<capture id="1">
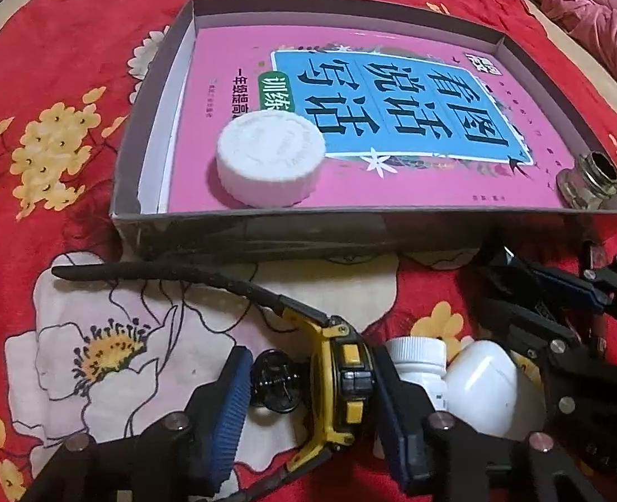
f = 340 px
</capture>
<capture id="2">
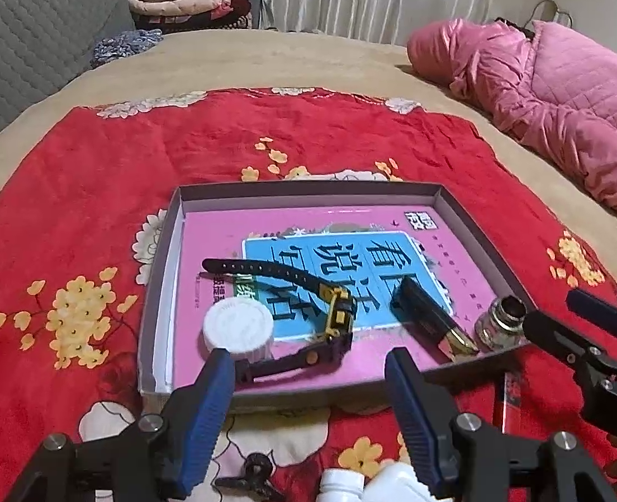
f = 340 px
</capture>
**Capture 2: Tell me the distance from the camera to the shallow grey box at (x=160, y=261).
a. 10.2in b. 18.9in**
a

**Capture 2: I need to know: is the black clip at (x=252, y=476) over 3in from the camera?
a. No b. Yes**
b

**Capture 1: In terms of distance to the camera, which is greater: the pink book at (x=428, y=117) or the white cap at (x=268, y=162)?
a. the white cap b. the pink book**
b

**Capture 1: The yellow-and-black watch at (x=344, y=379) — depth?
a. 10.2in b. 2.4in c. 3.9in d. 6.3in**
c

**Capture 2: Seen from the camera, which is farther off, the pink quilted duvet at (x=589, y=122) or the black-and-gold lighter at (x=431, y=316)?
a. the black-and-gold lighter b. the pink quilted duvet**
b

